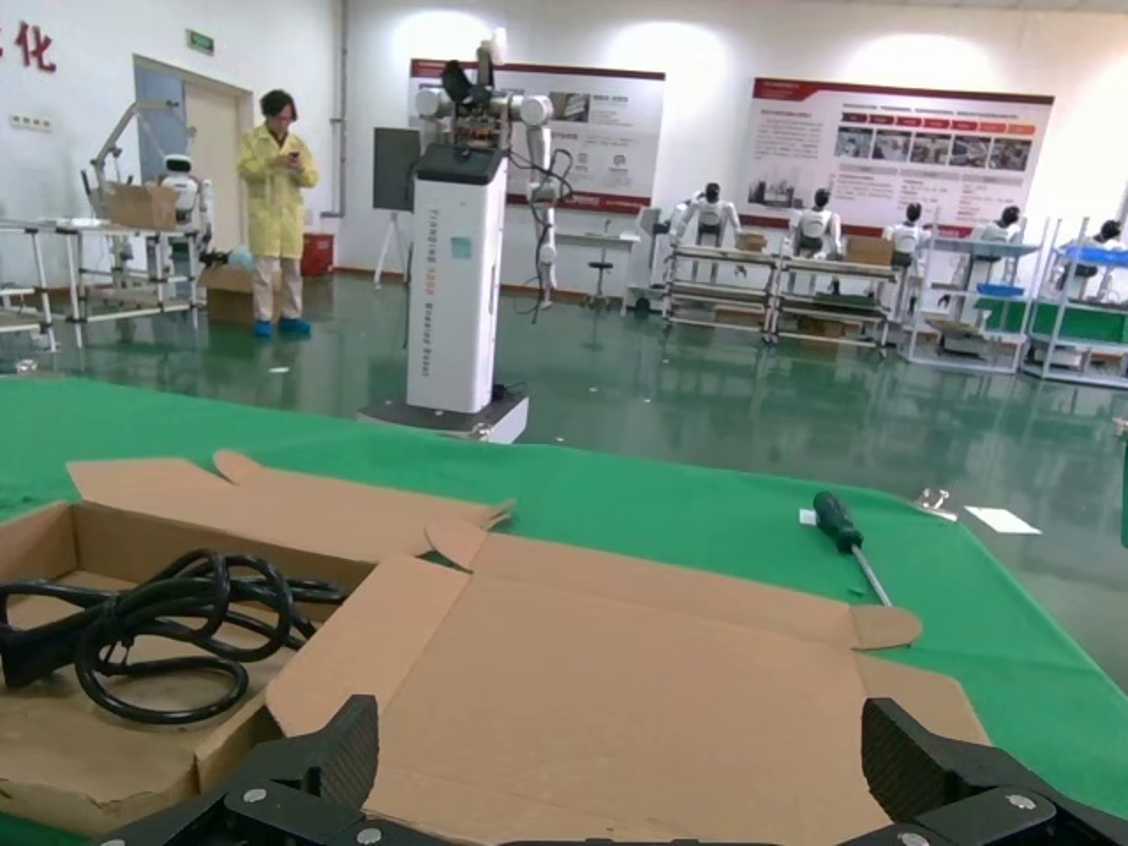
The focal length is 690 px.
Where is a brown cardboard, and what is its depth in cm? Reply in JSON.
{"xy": [138, 207], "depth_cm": 452.0}
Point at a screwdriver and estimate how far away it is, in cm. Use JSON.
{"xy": [836, 520], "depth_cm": 65.9}
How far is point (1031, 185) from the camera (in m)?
5.878
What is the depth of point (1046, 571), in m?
2.462
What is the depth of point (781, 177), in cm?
621.7
